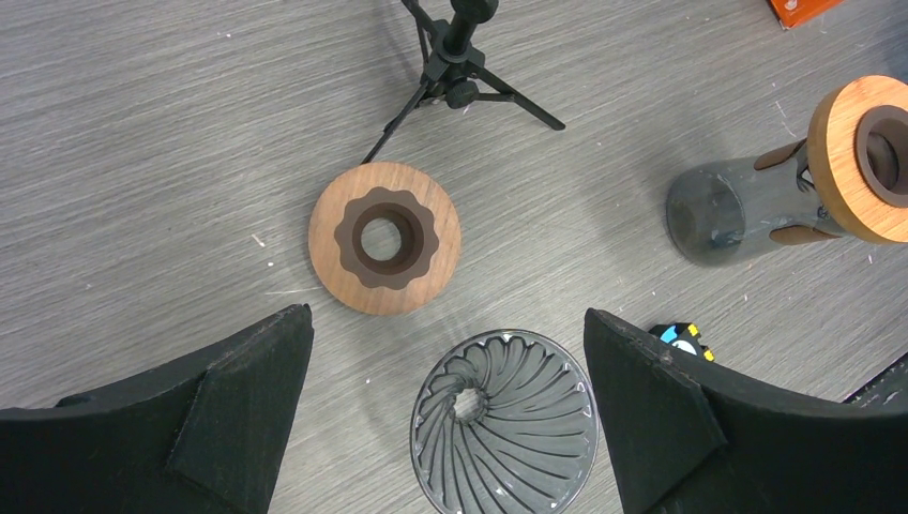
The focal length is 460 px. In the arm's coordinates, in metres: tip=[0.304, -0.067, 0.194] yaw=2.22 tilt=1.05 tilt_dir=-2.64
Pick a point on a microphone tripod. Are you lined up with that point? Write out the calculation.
Microphone tripod: pixel (455, 61)
Spot straight below the gripper: (387, 326)
Offset right in the image: about 0.029 m
Offset up in the image: about 0.157 m
Image right, in the arm's axes = (cos(yaw), sin(yaw)) = (cos(2.22), sin(2.22)) = (-0.605, 0.797)
Image up, in the arm's axes = (-sin(yaw), cos(yaw)) = (-0.797, -0.605)
Move = offset right * image right + offset up * image up = 0.029 * (-0.605, 0.797) + 0.157 * (-0.797, -0.605) = (-0.143, -0.072) m
Goal = tip + move = (0.304, -0.067) + (-0.143, -0.072) = (0.161, -0.139) m
Length of the move = sqrt((-0.143)^2 + (-0.072)^2) = 0.160 m
Lined up (within 0.02 m)? 0.160 >= 0.02, so no
